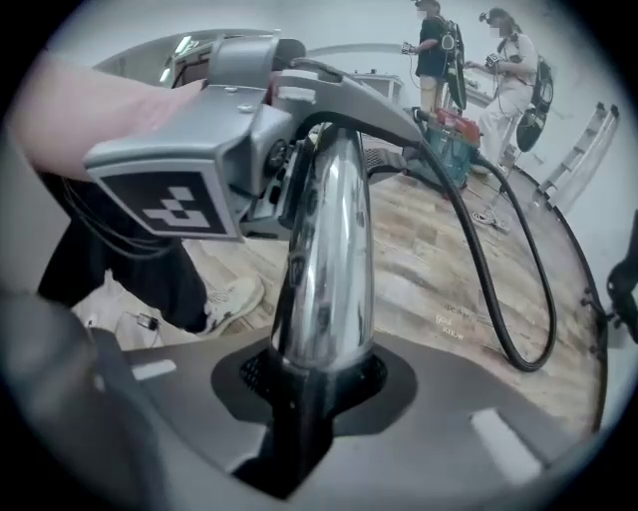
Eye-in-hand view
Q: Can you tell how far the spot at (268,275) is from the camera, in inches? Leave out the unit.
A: 19.4
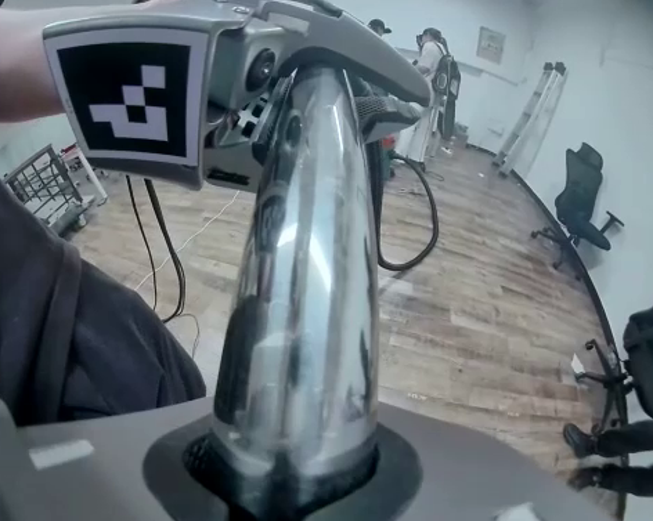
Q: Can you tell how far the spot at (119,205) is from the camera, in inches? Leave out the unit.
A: 64.4
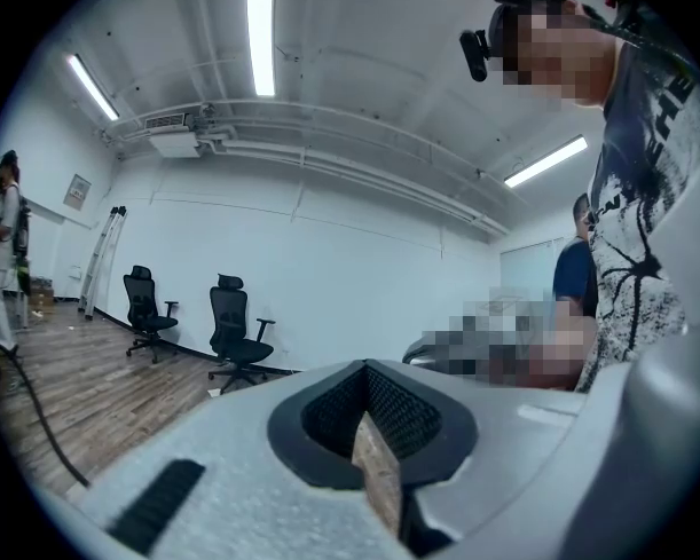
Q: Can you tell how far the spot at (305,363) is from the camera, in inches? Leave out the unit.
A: 83.9
